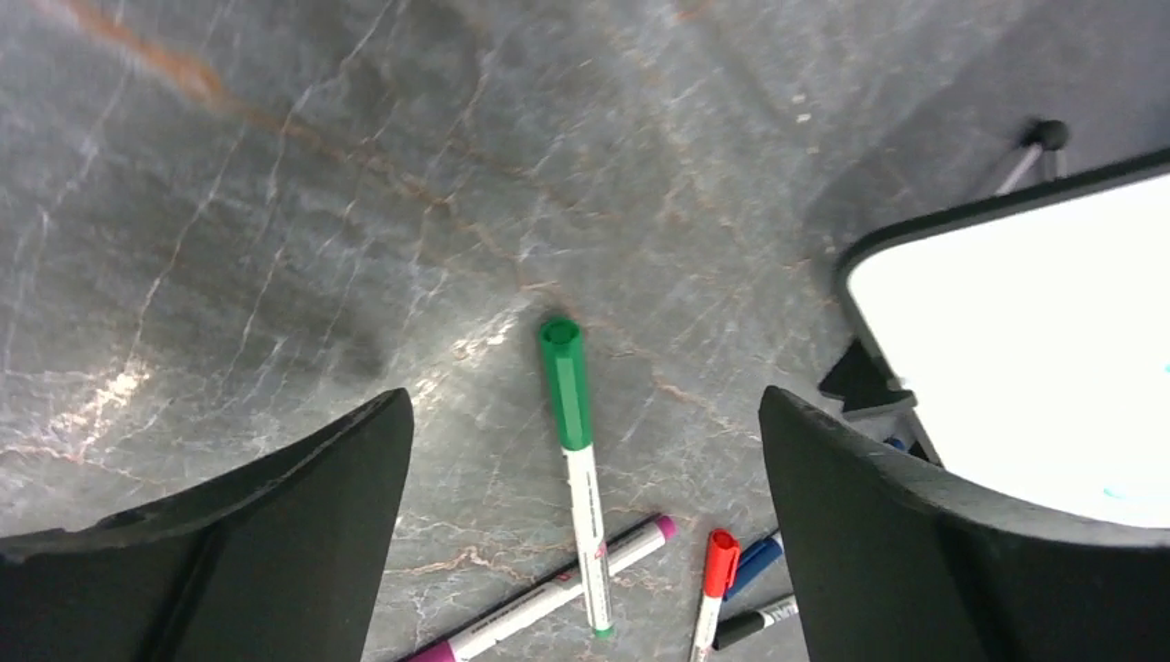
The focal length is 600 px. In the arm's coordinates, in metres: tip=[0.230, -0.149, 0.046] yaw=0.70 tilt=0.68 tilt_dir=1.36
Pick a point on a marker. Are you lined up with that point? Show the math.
Marker: pixel (647, 537)
Spot straight below the gripper: (522, 348)
Gap right in the image: about 0.050 m
Gap up in the image: about -0.104 m
Image right, in the arm's axes = (cos(yaw), sin(yaw)) = (cos(0.70), sin(0.70)) = (0.765, 0.644)
Image up, in the arm's axes = (-sin(yaw), cos(yaw)) = (-0.644, 0.765)
Move = gap right * image right + gap up * image up = 0.050 * (0.765, 0.644) + (-0.104) * (-0.644, 0.765) = (0.105, -0.047) m
Goal = tip + move = (0.230, -0.149) + (0.105, -0.047) = (0.335, -0.196) m
Length of the move = sqrt(0.105^2 + (-0.047)^2) = 0.115 m
Lined up (within 0.02 m)? 0.115 >= 0.02, so no
